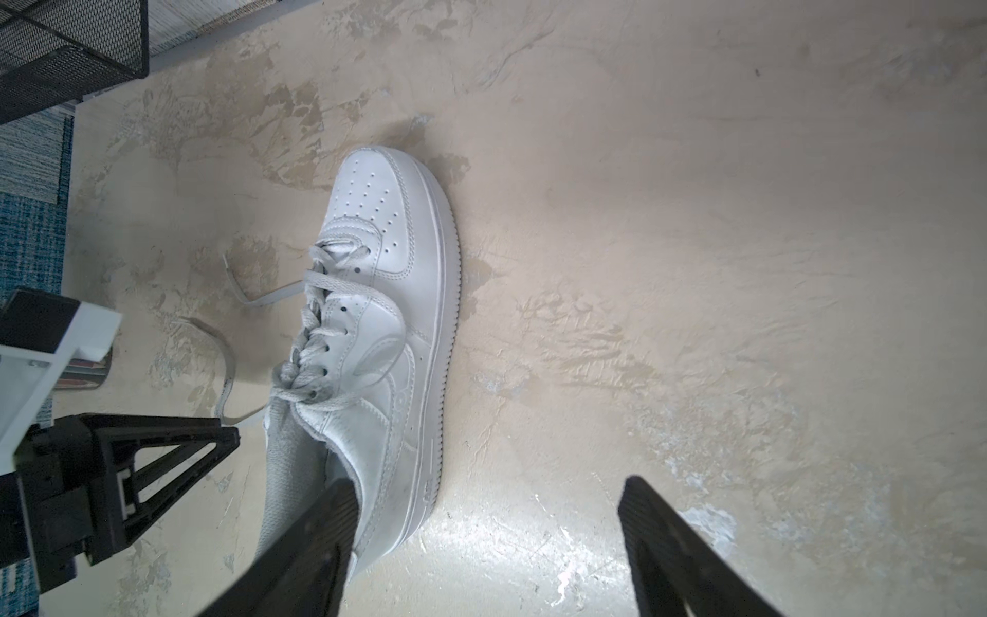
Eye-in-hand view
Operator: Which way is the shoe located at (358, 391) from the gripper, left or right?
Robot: Relative to the end effector, the shoe located at (358, 391) falls on the left.
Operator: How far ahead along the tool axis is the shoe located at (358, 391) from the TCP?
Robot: The forward distance from the fingertips along the gripper's axis to the shoe located at (358, 391) is 9.1 centimeters.
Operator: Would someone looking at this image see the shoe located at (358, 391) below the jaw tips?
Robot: No.
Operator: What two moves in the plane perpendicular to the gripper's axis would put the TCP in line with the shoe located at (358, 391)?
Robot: In the tool frame, pointing the fingers straight at the shoe located at (358, 391) calls for a shift of 7.0 centimeters left and 3.9 centimeters down.
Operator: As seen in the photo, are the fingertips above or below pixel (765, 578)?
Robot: The fingertips appear above pixel (765, 578) in the photo.
